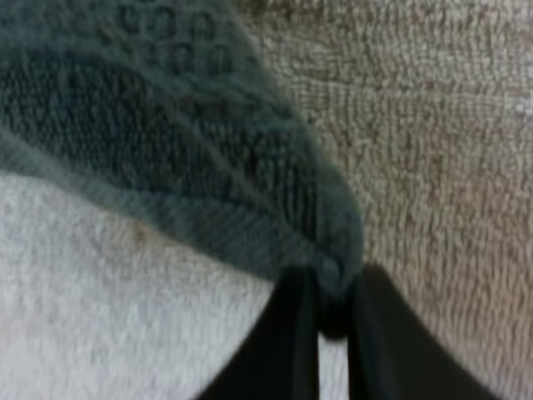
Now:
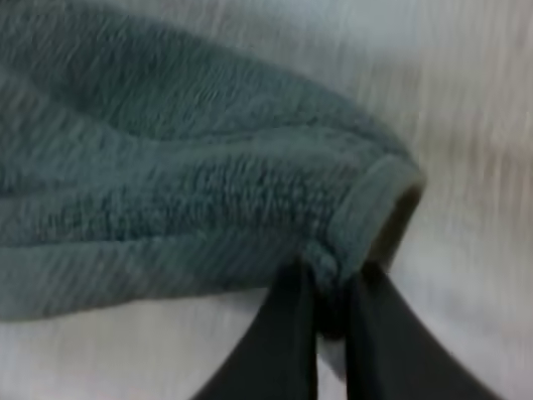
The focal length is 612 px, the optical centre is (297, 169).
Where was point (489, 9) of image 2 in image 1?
out of view
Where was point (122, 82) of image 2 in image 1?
out of view
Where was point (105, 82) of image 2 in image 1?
out of view
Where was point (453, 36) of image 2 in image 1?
out of view
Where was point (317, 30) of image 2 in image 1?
out of view
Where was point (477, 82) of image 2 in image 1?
out of view
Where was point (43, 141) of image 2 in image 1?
out of view
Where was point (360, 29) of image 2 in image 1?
out of view
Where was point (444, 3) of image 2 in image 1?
out of view
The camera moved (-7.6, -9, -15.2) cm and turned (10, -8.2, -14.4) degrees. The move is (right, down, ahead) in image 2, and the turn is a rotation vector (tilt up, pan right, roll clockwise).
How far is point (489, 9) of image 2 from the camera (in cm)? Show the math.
In image 1: out of view, so can't triangulate
Estimated depth ≈ 30.6 cm
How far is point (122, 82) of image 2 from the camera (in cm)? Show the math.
In image 1: out of view, so can't triangulate
Estimated depth ≈ 30.9 cm
